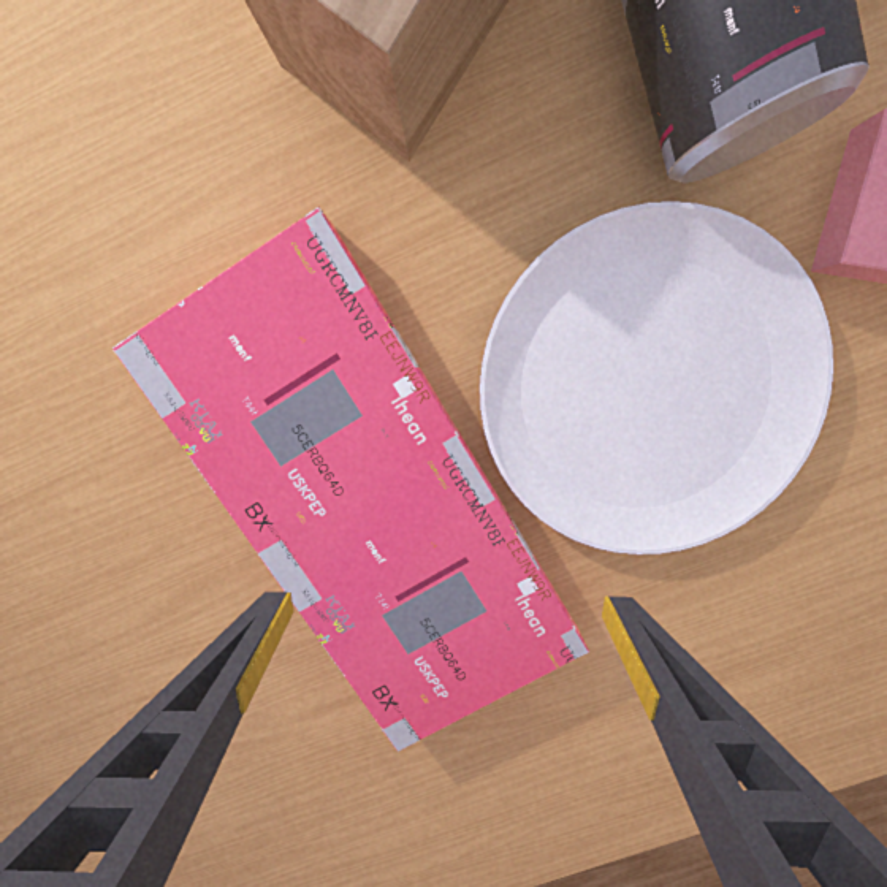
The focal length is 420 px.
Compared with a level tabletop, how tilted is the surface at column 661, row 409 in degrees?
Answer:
0
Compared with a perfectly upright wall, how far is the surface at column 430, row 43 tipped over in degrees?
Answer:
0
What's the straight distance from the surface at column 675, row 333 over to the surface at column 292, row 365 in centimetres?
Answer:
19.2
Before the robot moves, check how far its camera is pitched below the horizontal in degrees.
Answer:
81
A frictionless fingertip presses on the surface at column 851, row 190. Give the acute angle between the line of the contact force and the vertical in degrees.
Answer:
90
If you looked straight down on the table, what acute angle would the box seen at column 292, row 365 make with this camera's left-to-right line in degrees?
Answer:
59
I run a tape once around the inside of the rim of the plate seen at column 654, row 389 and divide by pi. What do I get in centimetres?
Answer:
16.9
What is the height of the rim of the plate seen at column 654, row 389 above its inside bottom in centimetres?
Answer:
1.0
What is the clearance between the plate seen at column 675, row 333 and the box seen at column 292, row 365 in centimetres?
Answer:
0.8
